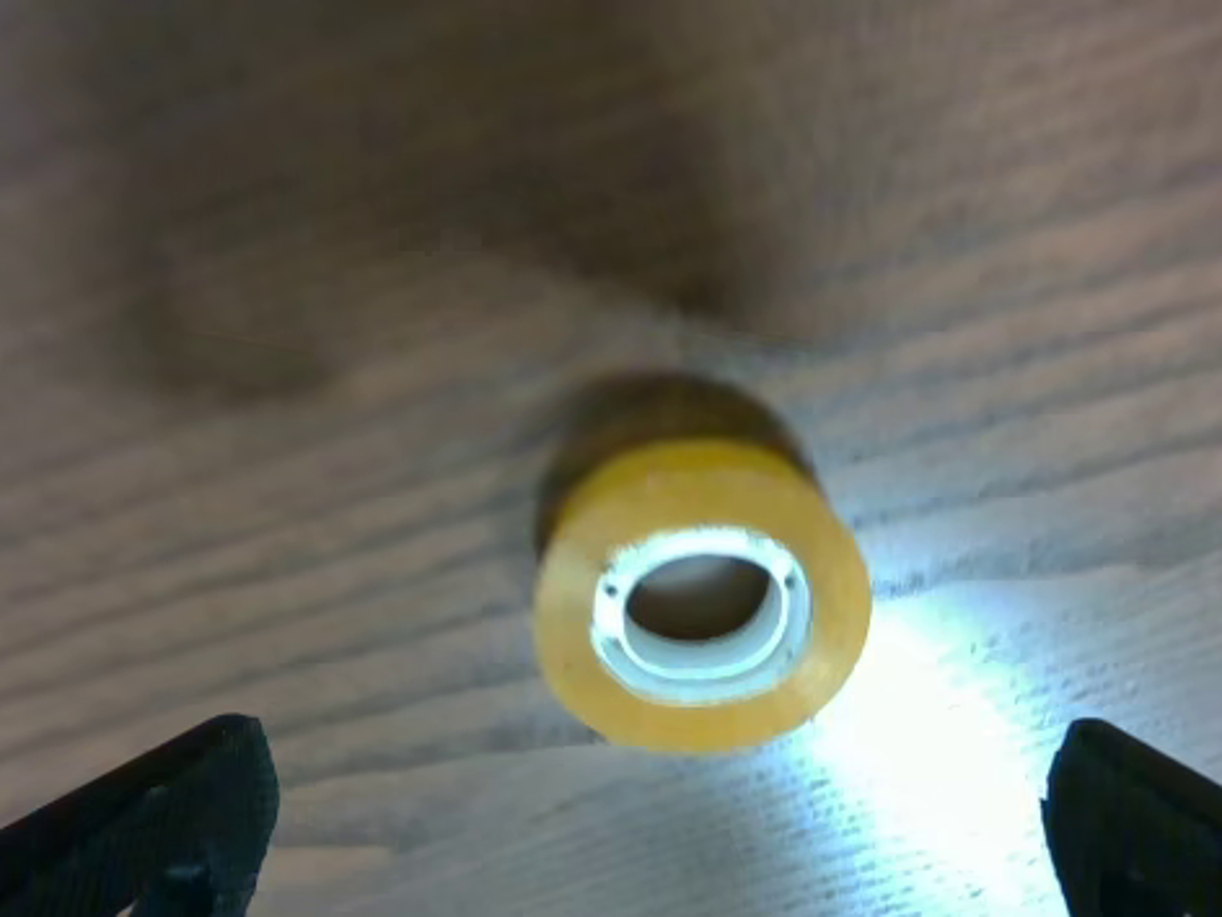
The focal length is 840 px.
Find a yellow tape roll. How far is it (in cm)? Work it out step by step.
Pixel: (689, 496)
Endpoints: (537, 595), (868, 595)
Size in pixels = 868 - 537 = 331 px
Real size ≈ 5.5 cm
Distance = focal length × real size / size in pixels = 840 × 5.5 / 331 = 14.0 cm
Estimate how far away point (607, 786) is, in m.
0.169
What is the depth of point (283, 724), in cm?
16.3
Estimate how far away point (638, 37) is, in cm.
13.3
